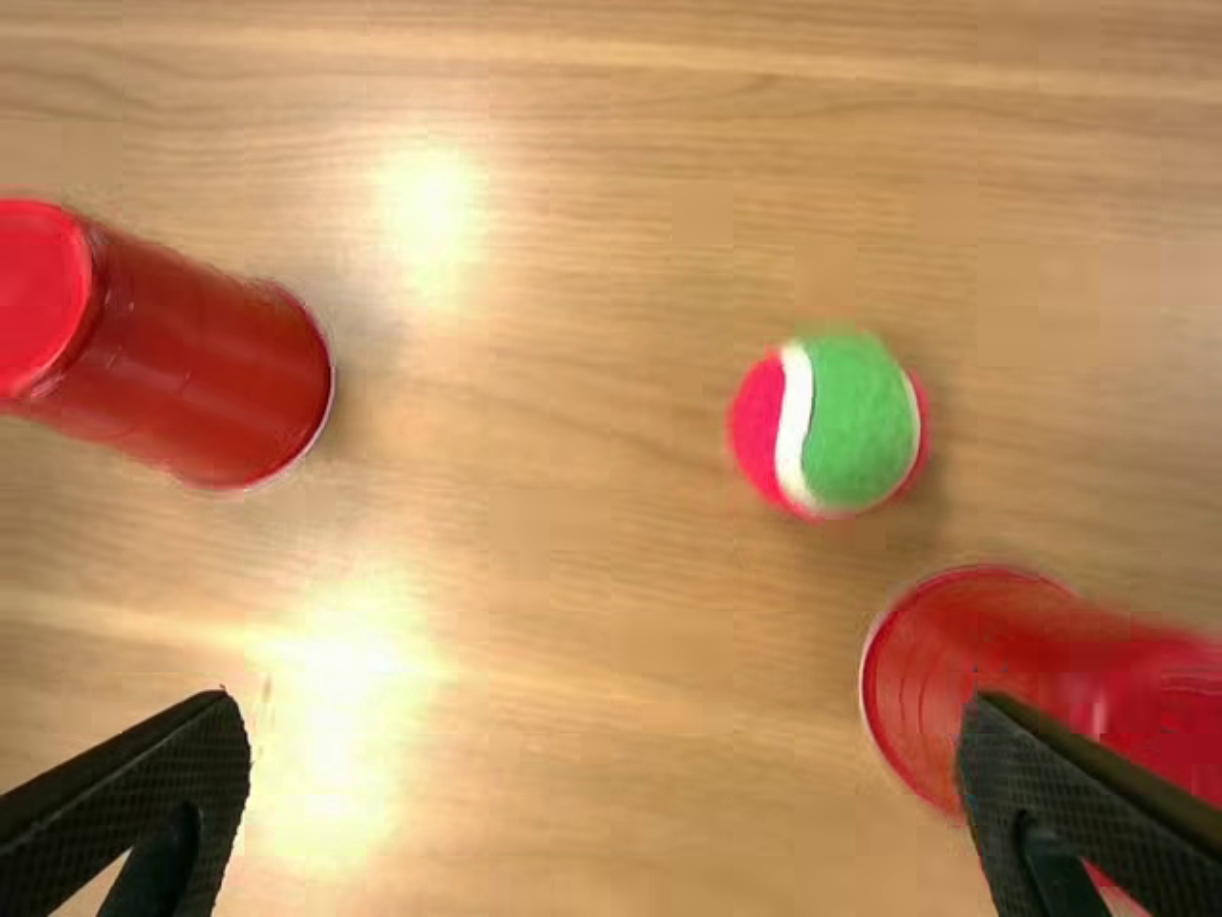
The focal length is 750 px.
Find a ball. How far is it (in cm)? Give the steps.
Pixel: (827, 423)
Opposite edges: (752, 484), (904, 371)
Size in pixels = sqrt((904 - 752)**2 + (484 - 371)**2) = 189 px
True size ~ 6.1 cm
Depth = focal length * true size / size in pixels = 750 * 6.1 / 189 = 24.2 cm
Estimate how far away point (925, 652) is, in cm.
24.0
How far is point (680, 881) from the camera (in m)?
0.277
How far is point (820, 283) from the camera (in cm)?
30.3
